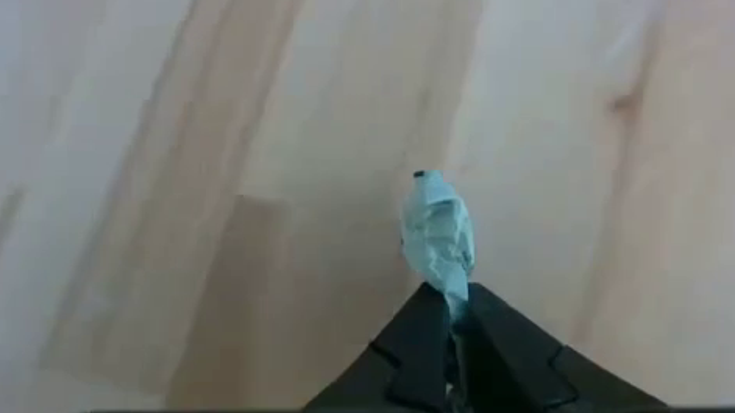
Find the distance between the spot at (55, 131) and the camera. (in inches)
It's about 5 in away.

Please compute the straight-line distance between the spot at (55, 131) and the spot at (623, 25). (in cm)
Estimated: 14 cm.

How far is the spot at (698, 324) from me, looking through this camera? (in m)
That's 0.11 m.

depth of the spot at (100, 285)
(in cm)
The depth is 11 cm.

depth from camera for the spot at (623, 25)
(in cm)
About 13 cm from the camera.

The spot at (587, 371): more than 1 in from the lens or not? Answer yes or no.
yes

